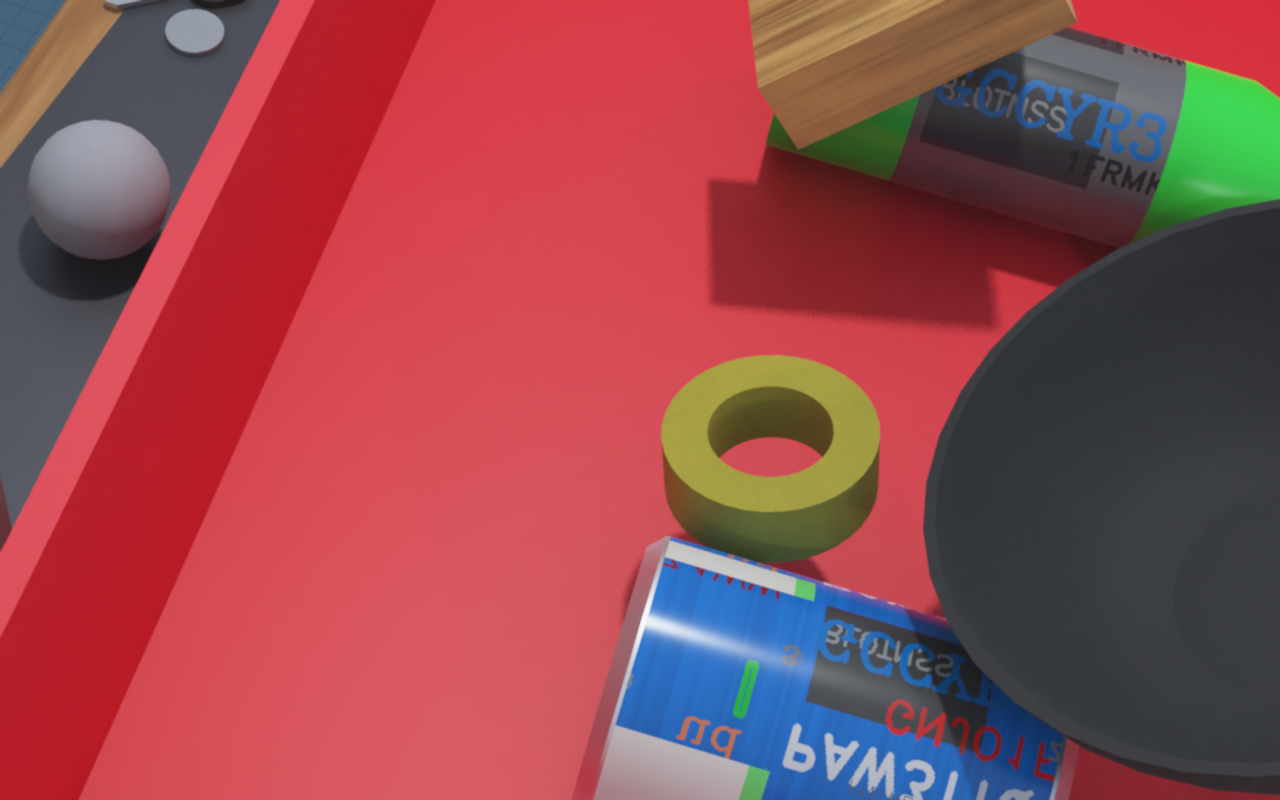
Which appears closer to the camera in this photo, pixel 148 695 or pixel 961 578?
pixel 961 578

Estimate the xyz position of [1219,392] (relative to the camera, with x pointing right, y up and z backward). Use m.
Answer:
(0.148, 0.002, -0.549)

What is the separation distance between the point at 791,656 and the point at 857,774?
3.1cm

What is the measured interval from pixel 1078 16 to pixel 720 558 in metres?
0.30

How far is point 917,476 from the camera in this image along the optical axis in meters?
0.62

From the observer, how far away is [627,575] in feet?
1.93

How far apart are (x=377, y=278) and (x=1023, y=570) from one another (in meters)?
0.22

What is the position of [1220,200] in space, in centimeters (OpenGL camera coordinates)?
(17.1, 5.9, -63.3)

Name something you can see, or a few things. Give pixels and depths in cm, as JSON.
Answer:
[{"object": "ball", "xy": [99, 189], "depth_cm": 59.7}]

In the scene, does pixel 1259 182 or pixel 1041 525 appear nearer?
pixel 1041 525

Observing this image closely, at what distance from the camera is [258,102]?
0.51 metres

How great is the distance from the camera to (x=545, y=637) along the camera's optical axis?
57.5 cm

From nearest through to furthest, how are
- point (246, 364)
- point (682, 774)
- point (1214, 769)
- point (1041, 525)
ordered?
point (1214, 769), point (682, 774), point (1041, 525), point (246, 364)

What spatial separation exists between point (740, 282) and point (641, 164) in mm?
52

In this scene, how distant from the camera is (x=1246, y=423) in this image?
0.55 metres

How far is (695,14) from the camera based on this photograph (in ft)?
2.33

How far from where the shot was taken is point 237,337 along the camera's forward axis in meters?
0.56

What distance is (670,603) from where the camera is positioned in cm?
50.2
